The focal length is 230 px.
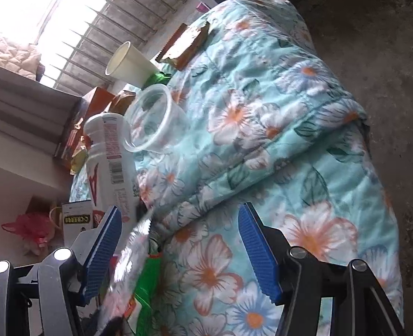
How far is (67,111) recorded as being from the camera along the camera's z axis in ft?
4.344

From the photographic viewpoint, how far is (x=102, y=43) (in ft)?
6.132

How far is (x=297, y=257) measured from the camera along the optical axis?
0.077 metres

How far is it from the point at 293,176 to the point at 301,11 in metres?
1.043

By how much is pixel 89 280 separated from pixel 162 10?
7.773 ft

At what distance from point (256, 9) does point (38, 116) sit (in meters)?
1.500

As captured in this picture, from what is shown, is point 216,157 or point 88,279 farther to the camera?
point 216,157

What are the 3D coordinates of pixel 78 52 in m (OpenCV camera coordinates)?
(-1.283, -1.177, 1.842)

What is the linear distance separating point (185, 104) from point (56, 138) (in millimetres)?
1442

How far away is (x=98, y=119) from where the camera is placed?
0.859ft

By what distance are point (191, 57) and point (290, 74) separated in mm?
178

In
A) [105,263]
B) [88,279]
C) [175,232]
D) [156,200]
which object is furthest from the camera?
[156,200]

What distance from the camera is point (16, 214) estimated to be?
1156 mm

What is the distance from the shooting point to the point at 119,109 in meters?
0.430

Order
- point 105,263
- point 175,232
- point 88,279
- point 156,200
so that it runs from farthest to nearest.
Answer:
point 156,200
point 175,232
point 105,263
point 88,279

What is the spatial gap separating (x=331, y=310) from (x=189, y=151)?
21.1cm

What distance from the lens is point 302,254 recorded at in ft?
0.257

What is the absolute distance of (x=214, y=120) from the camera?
9.62 inches

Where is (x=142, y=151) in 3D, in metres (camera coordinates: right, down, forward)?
(-0.101, -0.026, 0.348)

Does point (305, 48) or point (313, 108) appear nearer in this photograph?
point (313, 108)

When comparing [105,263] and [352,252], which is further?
[352,252]

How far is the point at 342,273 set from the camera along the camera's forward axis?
2.82 inches

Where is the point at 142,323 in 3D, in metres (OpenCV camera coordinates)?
(-0.064, 0.176, 0.204)
